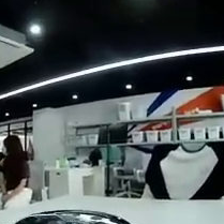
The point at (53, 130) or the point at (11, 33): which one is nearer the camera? Closer: the point at (11, 33)
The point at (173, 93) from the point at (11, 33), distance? Roughly 3.85 m.
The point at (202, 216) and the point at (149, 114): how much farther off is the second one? That's about 4.86 m.
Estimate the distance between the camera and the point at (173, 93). About 5.35 m from the camera.
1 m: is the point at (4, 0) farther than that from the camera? Yep.
